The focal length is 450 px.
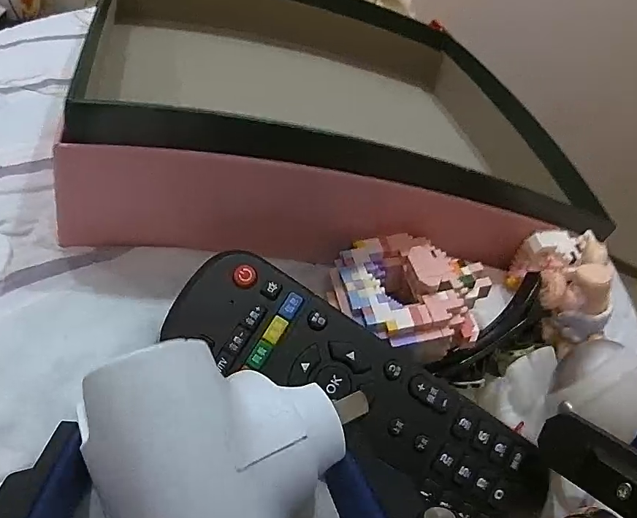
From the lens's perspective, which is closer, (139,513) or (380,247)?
(139,513)

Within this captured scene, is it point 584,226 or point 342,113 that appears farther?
point 342,113

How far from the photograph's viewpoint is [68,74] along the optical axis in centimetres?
20.9

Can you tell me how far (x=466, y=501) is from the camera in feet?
0.416

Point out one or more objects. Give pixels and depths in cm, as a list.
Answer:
- black remote [367,374]: 13.4 cm
- box [257,199]: 14.9 cm
- white adapter [206,476]: 7.4 cm

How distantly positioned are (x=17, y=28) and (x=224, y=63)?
15.1cm

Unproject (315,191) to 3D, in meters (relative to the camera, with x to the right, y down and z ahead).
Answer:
(-0.001, -0.023, 0.153)

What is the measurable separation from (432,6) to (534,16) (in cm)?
37.5

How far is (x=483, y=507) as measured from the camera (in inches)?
5.03

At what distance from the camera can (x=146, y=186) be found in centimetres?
13.3

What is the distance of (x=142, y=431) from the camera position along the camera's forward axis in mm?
76

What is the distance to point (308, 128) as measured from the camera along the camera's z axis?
0.448ft

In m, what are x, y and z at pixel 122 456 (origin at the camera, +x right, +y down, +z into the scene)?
(-0.036, 0.038, 0.074)

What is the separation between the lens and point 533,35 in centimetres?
121.2

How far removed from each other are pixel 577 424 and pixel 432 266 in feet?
0.249

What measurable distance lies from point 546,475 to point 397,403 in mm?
71

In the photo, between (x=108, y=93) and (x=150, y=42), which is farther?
(x=150, y=42)

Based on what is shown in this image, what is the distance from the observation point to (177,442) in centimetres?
7.6
